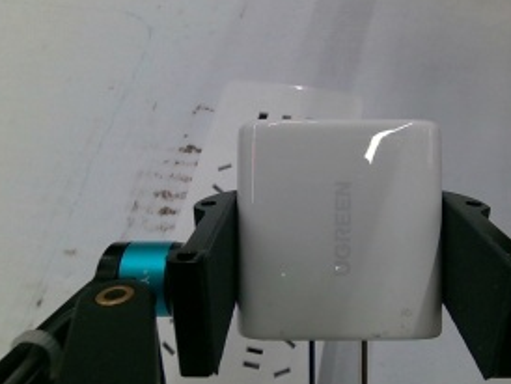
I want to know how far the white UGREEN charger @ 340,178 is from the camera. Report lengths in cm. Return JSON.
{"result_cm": 8.2}
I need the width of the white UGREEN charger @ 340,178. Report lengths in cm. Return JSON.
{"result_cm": 4.1}
